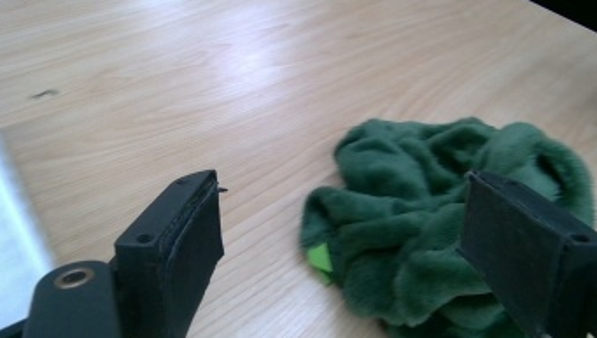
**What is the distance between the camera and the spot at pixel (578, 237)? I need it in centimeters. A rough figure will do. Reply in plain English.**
In camera coordinates, the spot at pixel (578, 237) has a depth of 7 centimeters.

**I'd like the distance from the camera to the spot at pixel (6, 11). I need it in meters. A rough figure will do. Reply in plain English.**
The z-distance from the camera to the spot at pixel (6, 11) is 0.37 meters.

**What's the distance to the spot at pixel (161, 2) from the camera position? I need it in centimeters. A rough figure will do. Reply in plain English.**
Along the camera's viewing axis, the spot at pixel (161, 2) is 41 centimeters out.

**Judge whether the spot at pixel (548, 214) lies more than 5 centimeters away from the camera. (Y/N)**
Y.

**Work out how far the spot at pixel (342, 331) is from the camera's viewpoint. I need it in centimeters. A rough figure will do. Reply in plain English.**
The distance between the lens and the spot at pixel (342, 331) is 20 centimeters.

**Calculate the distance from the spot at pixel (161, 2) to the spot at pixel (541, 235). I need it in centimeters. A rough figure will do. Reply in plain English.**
The segment joining the spot at pixel (161, 2) and the spot at pixel (541, 235) has a length of 43 centimeters.

